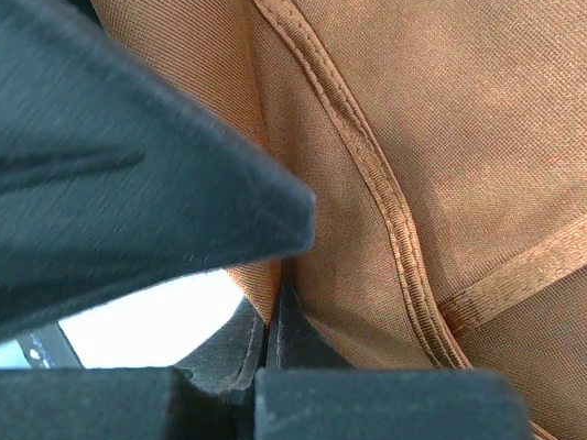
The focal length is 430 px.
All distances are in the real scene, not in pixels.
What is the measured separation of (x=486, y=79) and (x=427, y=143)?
0.02 meters

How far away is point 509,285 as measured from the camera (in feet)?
0.32

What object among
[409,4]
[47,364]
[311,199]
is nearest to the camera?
[311,199]

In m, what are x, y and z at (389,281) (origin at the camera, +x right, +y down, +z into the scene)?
(0.024, 0.016, 0.110)

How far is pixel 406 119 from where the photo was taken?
104mm

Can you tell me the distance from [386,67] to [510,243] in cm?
5.0

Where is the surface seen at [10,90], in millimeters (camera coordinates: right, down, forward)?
(-34, -16, 52)

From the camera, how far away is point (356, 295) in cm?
11.7

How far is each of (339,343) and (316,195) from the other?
4.4 centimetres

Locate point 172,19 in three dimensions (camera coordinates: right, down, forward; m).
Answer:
(-0.027, -0.045, 0.097)

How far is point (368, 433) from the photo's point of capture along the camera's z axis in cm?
3.0

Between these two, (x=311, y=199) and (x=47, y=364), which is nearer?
(x=311, y=199)

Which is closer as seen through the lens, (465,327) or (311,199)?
(311,199)

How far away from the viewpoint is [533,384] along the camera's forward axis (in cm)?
9.8

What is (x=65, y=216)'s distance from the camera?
0.212 ft

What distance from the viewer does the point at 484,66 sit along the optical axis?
9.3 centimetres

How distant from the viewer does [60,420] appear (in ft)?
0.10

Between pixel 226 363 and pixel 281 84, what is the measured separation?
7.7 centimetres

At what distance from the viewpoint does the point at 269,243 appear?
7.9 cm

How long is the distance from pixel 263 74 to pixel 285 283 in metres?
0.06

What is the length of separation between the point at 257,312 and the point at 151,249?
0.150ft

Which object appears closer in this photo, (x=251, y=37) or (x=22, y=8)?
(x=22, y=8)

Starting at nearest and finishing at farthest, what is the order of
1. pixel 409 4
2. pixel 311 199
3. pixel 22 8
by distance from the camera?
1. pixel 22 8
2. pixel 311 199
3. pixel 409 4
